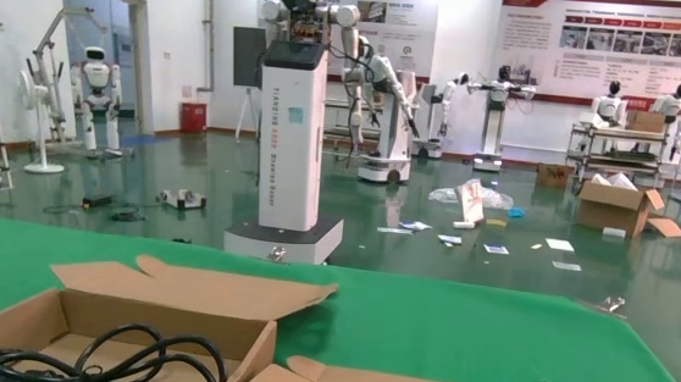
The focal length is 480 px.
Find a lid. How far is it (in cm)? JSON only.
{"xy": [188, 288], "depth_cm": 64.1}
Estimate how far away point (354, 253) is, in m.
3.253
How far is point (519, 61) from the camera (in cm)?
655.2
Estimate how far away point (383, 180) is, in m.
5.522
